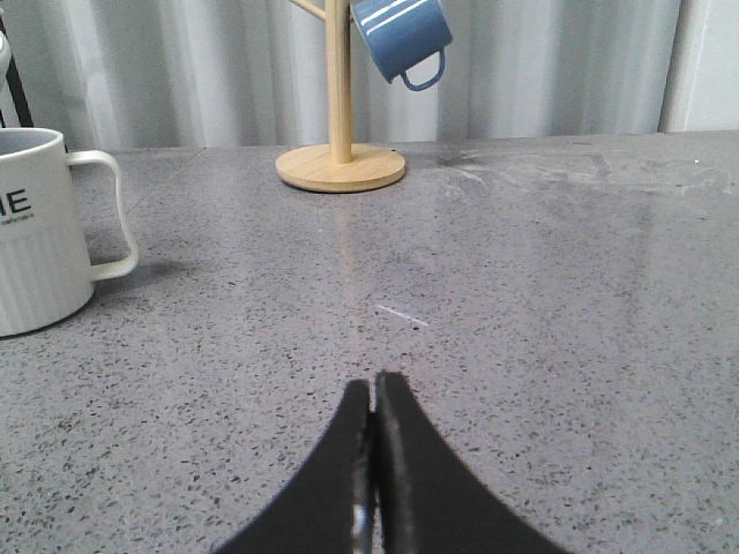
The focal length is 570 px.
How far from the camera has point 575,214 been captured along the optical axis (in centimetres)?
45.2

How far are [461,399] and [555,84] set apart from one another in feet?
1.85

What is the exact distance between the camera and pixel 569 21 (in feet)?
2.17

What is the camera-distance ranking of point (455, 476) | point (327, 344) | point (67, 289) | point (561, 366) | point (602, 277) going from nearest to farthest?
point (455, 476)
point (561, 366)
point (327, 344)
point (67, 289)
point (602, 277)

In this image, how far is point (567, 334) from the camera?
0.969 ft

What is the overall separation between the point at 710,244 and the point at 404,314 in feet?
0.75

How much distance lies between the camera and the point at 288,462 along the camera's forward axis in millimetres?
221

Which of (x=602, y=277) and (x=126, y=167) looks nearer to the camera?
(x=602, y=277)

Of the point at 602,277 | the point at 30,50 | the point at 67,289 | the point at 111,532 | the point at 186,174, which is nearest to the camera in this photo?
the point at 111,532

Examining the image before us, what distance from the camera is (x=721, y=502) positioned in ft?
0.65

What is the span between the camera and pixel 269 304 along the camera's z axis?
1.095 ft

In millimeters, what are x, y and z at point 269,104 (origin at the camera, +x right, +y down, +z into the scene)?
(-122, -201, 719)

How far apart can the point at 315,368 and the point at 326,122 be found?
1.570 ft

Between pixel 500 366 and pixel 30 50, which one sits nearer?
pixel 500 366

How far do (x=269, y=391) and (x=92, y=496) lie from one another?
0.261 feet

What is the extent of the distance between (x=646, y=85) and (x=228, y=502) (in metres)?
0.69

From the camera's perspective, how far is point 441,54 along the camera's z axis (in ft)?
1.68

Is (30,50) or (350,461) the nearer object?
(350,461)

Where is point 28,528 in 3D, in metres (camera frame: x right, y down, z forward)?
(-0.116, 0.091, 0.197)

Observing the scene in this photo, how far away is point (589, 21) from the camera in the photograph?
66.0 centimetres

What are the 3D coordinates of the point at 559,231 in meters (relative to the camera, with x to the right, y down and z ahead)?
(0.143, -0.024, 0.421)

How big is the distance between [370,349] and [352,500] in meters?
0.22

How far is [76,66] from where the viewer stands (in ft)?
2.21
